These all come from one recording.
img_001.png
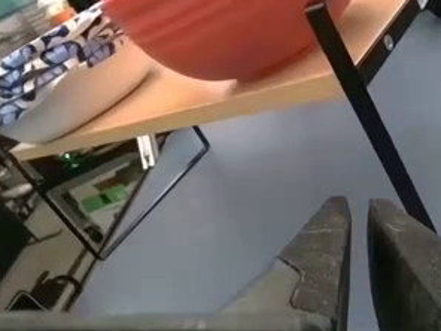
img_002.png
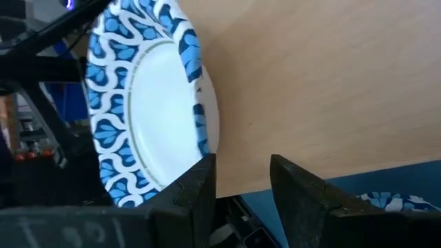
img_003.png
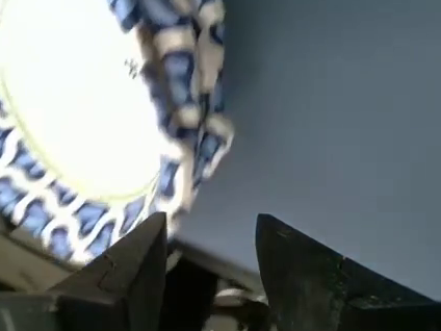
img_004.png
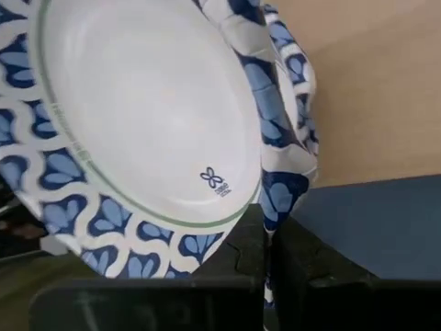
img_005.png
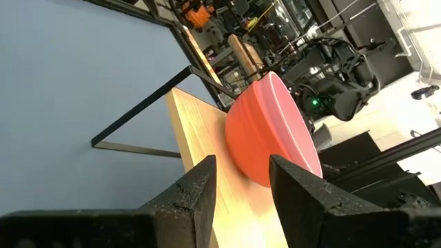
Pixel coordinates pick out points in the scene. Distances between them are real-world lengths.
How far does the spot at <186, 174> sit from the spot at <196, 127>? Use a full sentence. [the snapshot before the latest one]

The distance of the spot at <196, 127> from the spot at <186, 174> is about 26 mm.

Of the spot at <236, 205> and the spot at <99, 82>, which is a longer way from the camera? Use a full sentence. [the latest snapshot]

Of the pair the spot at <236, 205> and the spot at <99, 82>, the one farther out is the spot at <99, 82>.

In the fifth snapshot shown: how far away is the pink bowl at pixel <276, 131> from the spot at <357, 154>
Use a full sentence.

The Euclidean distance from the spot at <357, 154> to the pink bowl at pixel <276, 131> measures 3854 mm.

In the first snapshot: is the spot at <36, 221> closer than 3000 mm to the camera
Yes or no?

no

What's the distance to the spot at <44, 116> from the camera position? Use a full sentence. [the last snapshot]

The spot at <44, 116> appears at a camera distance of 280 mm.

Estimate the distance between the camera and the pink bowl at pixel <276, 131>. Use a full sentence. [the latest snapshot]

Along the camera's viewing axis, the pink bowl at pixel <276, 131> is 239 mm out.

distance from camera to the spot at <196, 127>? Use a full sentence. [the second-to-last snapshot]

Measured from the camera, the spot at <196, 127> is 147 mm away.

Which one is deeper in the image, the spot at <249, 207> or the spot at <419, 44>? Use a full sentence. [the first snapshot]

When the spot at <419, 44> and the spot at <249, 207> are compared by camera distance, the farther is the spot at <419, 44>.

